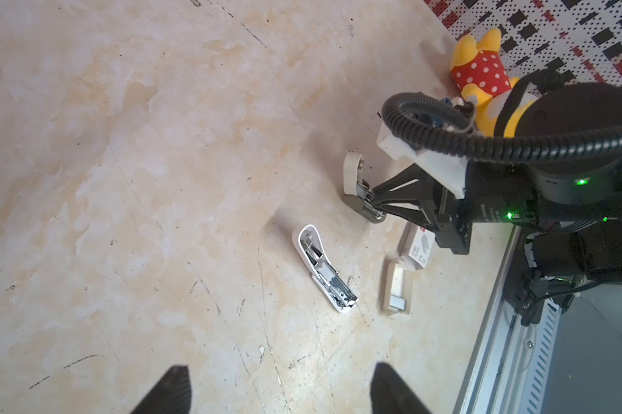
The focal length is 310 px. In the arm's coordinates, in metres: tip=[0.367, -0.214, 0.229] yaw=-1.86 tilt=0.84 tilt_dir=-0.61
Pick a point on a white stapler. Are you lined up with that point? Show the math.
White stapler: pixel (326, 269)
Going straight down, the gripper lands at: (197, 339)
Error right in the picture ≈ 0.133 m
Error up in the picture ≈ 0.066 m
Picture right, in the arm's axes = (cos(yaw), sin(yaw)) = (cos(-1.86), sin(-1.86)) = (-0.285, -0.958)
Picture up, in the arm's axes = (-sin(yaw), cos(yaw)) = (0.958, -0.285)
Move = error right × picture right + error up × picture up = 0.133 × (-0.285, -0.958) + 0.066 × (0.958, -0.285) = (0.025, -0.146) m
New position = tip + move = (0.367, -0.214) + (0.025, -0.146) = (0.392, -0.360) m
Distance to move = √(0.025² + (-0.146)²) = 0.148 m
Lined up (within 0.02 m)? 0.148 ≥ 0.02, so no
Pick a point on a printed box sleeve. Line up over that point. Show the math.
Printed box sleeve: pixel (418, 248)
Going straight down, the gripper lands at: (197, 339)
Error right in the picture ≈ 0.269 m
Error up in the picture ≈ 0.098 m
Picture right, in the arm's axes = (cos(yaw), sin(yaw)) = (cos(-1.86), sin(-1.86)) = (-0.285, -0.958)
Picture up, in the arm's axes = (-sin(yaw), cos(yaw)) = (0.958, -0.285)
Move = error right × picture right + error up × picture up = 0.269 × (-0.285, -0.958) + 0.098 × (0.958, -0.285) = (0.017, -0.286) m
New position = tip + move = (0.367, -0.214) + (0.017, -0.286) = (0.384, -0.500) m
Distance to move = √(0.017² + (-0.286)²) = 0.287 m
Lined up already (within 0.02 m)? 0.287 ≥ 0.02, so no
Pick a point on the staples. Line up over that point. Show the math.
Staples: pixel (399, 303)
Going straight down, the gripper lands at: (197, 339)
Error right in the picture ≈ 0.239 m
Error up in the picture ≈ 0.035 m
Picture right, in the arm's axes = (cos(yaw), sin(yaw)) = (cos(-1.86), sin(-1.86)) = (-0.285, -0.958)
Picture up, in the arm's axes = (-sin(yaw), cos(yaw)) = (0.958, -0.285)
Move = error right × picture right + error up × picture up = 0.239 × (-0.285, -0.958) + 0.035 × (0.958, -0.285) = (-0.035, -0.239) m
New position = tip + move = (0.367, -0.214) + (-0.035, -0.239) = (0.332, -0.453) m
Distance to move = √((-0.035)² + (-0.239)²) = 0.242 m
Lined up already (within 0.02 m)? 0.242 ≥ 0.02, so no
